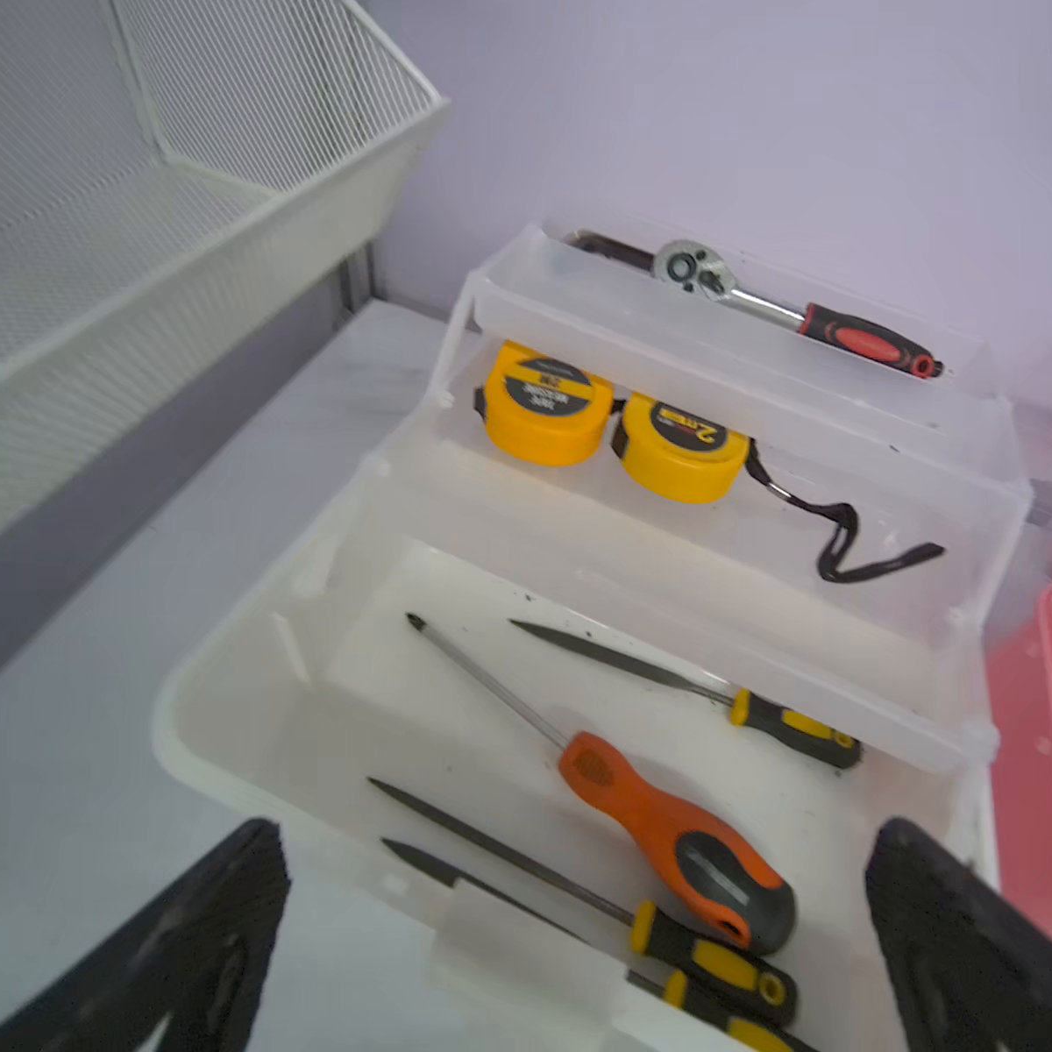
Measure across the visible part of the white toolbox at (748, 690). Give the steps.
True size ≈ 27.3 cm
Edge pixels: (398, 429), (994, 873)
Apparent size = √((994 − 398)² + (873 − 429)²) = 743 px
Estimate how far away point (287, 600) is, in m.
0.226
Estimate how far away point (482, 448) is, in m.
0.258
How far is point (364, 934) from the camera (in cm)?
20.9
